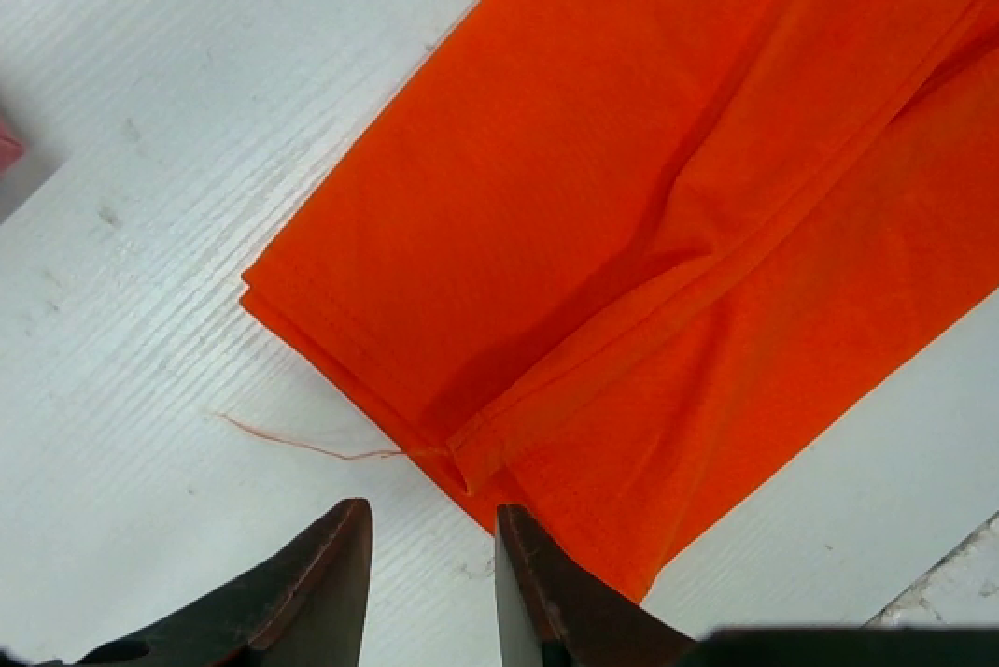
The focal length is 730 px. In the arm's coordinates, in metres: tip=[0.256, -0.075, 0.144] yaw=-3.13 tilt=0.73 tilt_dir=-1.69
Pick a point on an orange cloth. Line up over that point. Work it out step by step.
Orange cloth: at (663, 212)
Going straight down, the gripper lands at: (407, 427)
Offset right in the image ≈ 0.091 m
Offset up in the image ≈ 0.078 m
Image right, in the arm's axes = (cos(yaw), sin(yaw)) = (cos(-3.13), sin(-3.13)) = (-1.000, -0.012)
Image up, in the arm's axes = (-sin(yaw), cos(yaw)) = (0.012, -1.000)
Move = offset right * image right + offset up * image up = 0.091 * (-1.000, -0.012) + 0.078 * (0.012, -1.000) = (-0.090, -0.079) m
New position = tip + move = (0.256, -0.075) + (-0.090, -0.079) = (0.166, -0.154) m
Distance to move = sqrt((-0.090)^2 + (-0.079)^2) = 0.120 m
Lined up already (within 0.02 m)? 0.120 >= 0.02, so no
